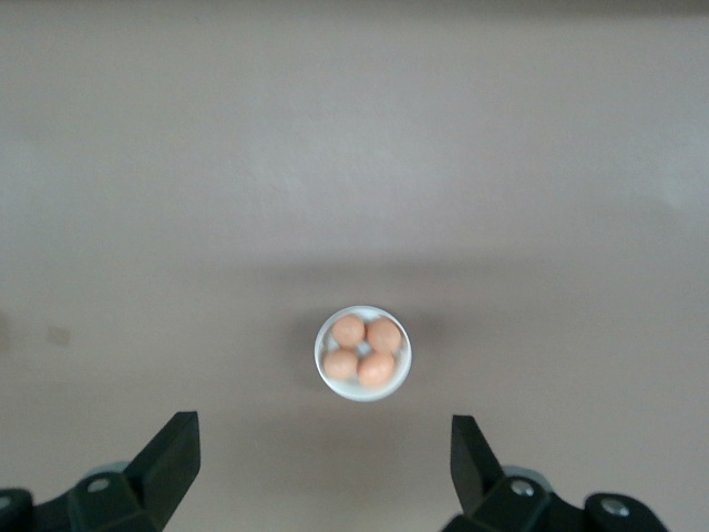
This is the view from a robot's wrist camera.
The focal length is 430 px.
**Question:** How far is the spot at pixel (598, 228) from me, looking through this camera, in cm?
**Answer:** 56.9 cm

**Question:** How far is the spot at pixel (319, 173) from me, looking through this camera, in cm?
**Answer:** 55.5 cm

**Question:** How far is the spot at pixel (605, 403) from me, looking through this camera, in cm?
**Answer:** 60.1 cm

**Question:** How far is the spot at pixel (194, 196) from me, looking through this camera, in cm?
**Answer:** 55.6 cm

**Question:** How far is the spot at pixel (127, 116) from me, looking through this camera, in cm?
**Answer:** 54.2 cm

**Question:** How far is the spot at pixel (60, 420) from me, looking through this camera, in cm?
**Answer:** 59.2 cm

